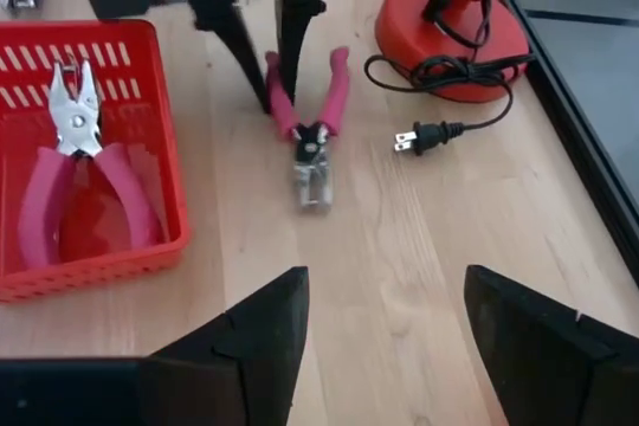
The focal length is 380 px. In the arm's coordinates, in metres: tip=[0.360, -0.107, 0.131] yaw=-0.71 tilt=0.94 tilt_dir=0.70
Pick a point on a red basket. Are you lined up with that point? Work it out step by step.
Red basket: at (14, 49)
Where the gripper would land, going straight down: (321, 365)
Error right in the image ≈ -0.191 m
Error up in the image ≈ 0.151 m
Image right, in the arm's axes = (cos(yaw), sin(yaw)) = (cos(-0.71), sin(-0.71)) = (0.758, -0.652)
Image up, in the arm's axes = (-sin(yaw), cos(yaw)) = (0.652, 0.758)
Move = error right × image right + error up × image up = -0.191 × (0.758, -0.652) + 0.151 × (0.652, 0.758) = (-0.046, 0.239) m
New position = tip + move = (0.360, -0.107) + (-0.046, 0.239) = (0.314, 0.132) m
Distance to move = √((-0.046)² + 0.239²) = 0.243 m
Lined up (within 0.02 m)? 0.243 ≥ 0.02, so no
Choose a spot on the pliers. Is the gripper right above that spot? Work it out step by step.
Pliers: at (76, 113)
Where the gripper would land, going straight down: (321, 365)
Error right in the image ≈ -0.153 m
Error up in the image ≈ 0.121 m
Image right, in the arm's axes = (cos(yaw), sin(yaw)) = (cos(-0.71), sin(-0.71)) = (0.758, -0.652)
Image up, in the arm's axes = (-sin(yaw), cos(yaw)) = (0.652, 0.758)
Move = error right × image right + error up × image up = -0.153 × (0.758, -0.652) + 0.121 × (0.652, 0.758) = (-0.037, 0.191) m
New position = tip + move = (0.360, -0.107) + (-0.037, 0.191) = (0.323, 0.084) m
Distance to move = √((-0.037)² + 0.191²) = 0.195 m
Lined up (within 0.02 m)? 0.195 ≥ 0.02, so no
